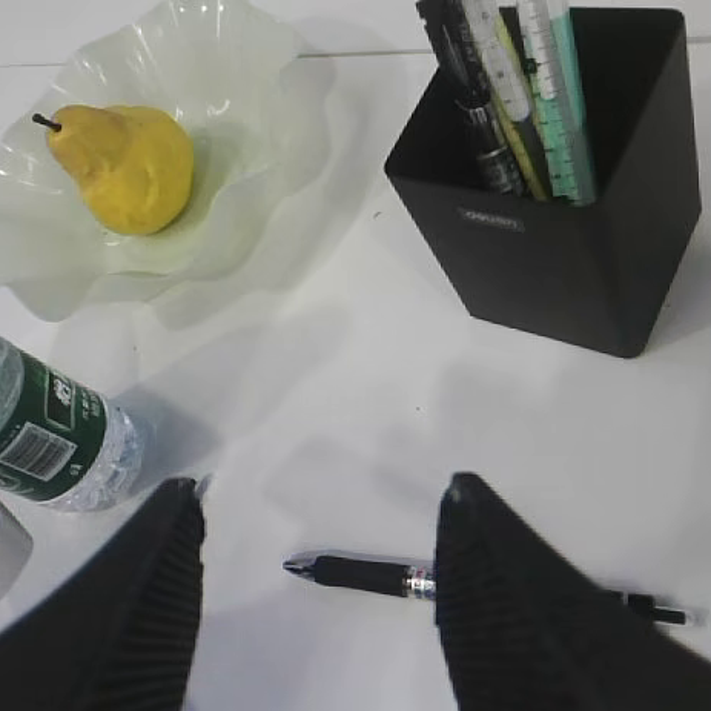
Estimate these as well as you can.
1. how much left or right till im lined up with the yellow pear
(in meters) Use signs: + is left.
0.096
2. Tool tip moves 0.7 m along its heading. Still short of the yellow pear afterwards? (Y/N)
N.
